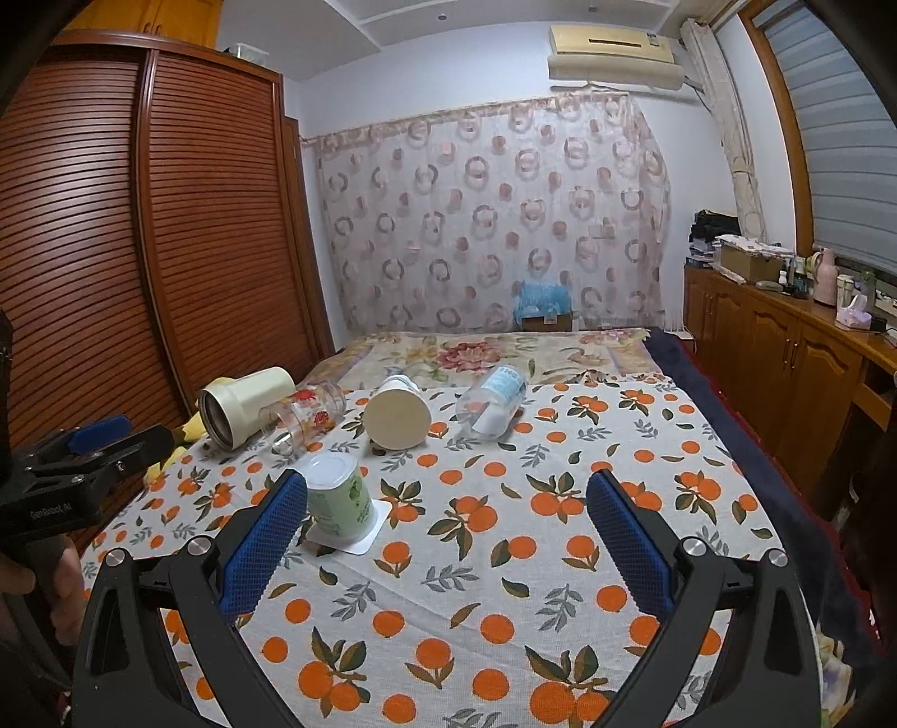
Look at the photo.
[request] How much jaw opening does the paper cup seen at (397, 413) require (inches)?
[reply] 2.8 in
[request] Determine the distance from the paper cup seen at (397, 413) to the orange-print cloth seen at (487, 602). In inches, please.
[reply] 8.4 in
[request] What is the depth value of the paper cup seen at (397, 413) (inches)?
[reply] 14.0 in
